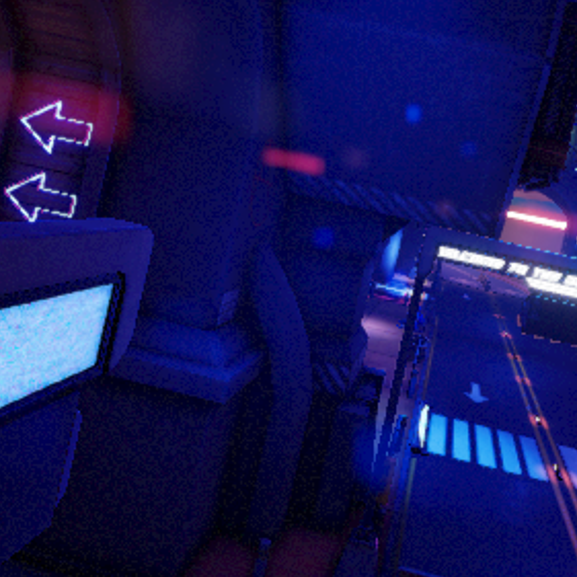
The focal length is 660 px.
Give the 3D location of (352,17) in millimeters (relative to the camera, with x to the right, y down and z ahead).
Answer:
(1158, -4918, 11288)

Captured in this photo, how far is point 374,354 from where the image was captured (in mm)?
31728

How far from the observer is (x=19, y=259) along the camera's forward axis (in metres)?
3.15

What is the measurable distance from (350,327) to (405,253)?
47763mm

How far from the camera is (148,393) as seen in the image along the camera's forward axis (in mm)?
12984

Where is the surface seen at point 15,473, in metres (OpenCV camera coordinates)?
(-1.26, 0.84, 3.64)

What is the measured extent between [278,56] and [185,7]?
192 centimetres

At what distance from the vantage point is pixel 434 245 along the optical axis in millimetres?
12900

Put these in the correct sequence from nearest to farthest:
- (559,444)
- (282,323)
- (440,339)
1. (282,323)
2. (559,444)
3. (440,339)

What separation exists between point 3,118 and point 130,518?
7764 mm

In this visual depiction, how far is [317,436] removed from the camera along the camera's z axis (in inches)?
623

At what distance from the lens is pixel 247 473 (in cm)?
1501

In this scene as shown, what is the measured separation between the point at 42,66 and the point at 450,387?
21.9 meters

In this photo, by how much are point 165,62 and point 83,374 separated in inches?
369

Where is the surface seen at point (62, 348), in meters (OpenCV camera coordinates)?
(-1.14, 0.27, 3.81)

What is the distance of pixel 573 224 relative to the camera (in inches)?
2393

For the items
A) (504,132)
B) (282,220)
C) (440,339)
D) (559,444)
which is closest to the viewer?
(504,132)

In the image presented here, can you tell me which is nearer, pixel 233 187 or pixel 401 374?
pixel 233 187

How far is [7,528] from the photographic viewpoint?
3724mm

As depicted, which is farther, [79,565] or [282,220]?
[282,220]

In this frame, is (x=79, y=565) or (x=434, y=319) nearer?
(x=79, y=565)

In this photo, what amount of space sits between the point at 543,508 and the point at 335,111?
43.2 ft

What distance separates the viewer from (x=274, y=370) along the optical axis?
47.0 ft
